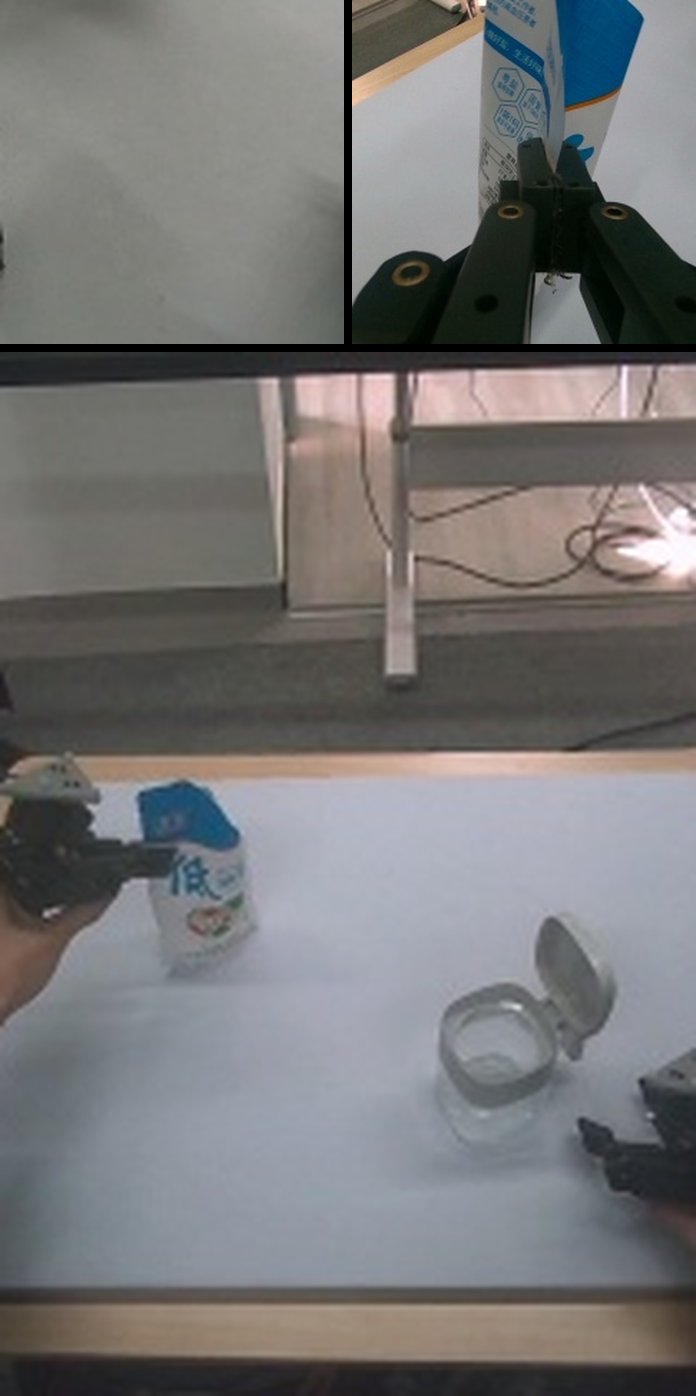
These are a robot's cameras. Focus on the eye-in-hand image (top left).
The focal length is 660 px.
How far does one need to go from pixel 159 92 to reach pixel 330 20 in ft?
0.125

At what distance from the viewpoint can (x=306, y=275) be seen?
10.9 cm

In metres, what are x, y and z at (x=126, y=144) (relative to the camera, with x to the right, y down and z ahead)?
(-0.008, -0.005, 0.118)

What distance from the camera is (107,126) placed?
119 millimetres

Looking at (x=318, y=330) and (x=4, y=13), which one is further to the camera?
(x=4, y=13)

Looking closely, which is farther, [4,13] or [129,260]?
[4,13]

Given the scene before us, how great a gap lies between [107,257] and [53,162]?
0.020 metres

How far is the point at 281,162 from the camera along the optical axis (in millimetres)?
117

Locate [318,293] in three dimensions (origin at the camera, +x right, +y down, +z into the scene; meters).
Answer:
(0.023, 0.019, 0.108)

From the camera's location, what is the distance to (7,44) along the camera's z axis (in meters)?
0.127

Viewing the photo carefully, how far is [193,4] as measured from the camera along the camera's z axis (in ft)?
0.436

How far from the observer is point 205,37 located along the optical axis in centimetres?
12.9

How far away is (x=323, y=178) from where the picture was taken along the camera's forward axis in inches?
4.59

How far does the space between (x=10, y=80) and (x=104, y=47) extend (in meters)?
0.019

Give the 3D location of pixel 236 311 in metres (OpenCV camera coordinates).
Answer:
(0.010, 0.022, 0.106)

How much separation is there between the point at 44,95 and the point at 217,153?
0.034 meters

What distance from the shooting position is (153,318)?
10.4 centimetres

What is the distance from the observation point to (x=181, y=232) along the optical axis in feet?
0.364

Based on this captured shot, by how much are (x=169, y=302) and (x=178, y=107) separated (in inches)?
1.42
